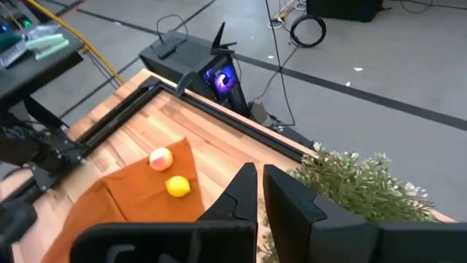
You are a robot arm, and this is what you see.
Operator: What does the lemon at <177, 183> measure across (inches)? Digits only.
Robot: 1.8
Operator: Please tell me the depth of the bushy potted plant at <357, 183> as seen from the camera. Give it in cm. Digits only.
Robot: 22.5
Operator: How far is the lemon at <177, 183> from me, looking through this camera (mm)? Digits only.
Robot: 488
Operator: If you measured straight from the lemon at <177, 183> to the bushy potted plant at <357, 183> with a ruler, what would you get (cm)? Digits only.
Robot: 35.4
